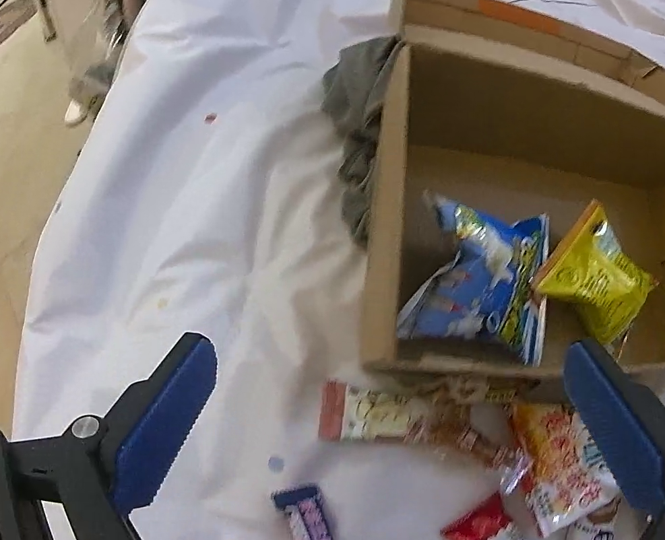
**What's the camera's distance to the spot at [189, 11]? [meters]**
~0.336 meters

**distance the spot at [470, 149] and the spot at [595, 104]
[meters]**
~0.108 meters

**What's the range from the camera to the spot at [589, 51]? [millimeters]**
~343 millimeters

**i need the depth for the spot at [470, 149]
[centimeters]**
~30.9 centimeters

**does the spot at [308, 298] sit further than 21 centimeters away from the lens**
yes

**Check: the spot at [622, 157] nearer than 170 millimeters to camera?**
no

